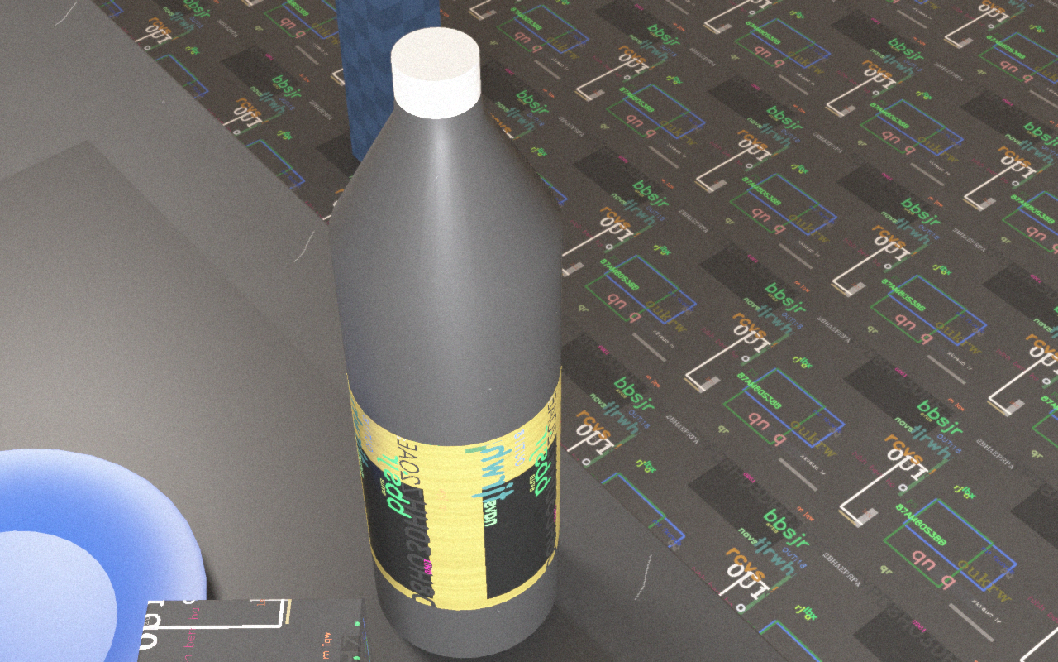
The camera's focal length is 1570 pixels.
**Question:** Please tell me the depth of the bottle at x=453, y=358 as seen from the camera.
(A) 28 centimeters (B) 58 centimeters
**Answer:** (B) 58 centimeters

**Question:** Pick the nearer of point x=1047, y=247 and point x=533, y=41.
(A) point x=1047, y=247 (B) point x=533, y=41
**Answer:** (A) point x=1047, y=247

**Question:** Point x=203, y=69 or point x=439, y=418, which one's closer?
(A) point x=203, y=69 (B) point x=439, y=418
**Answer:** (B) point x=439, y=418

**Question:** Is the distance from the camera to point x=224, y=93 smaller than the distance from the camera to point x=177, y=533?
(A) No (B) Yes
**Answer:** (A) No

**Question:** If you stretched a string from the bottle at x=453, y=358 straight to point x=177, y=533, how long would it be?
(A) 25 centimeters (B) 7 centimeters (C) 4 centimeters (D) 13 centimeters
**Answer:** (A) 25 centimeters

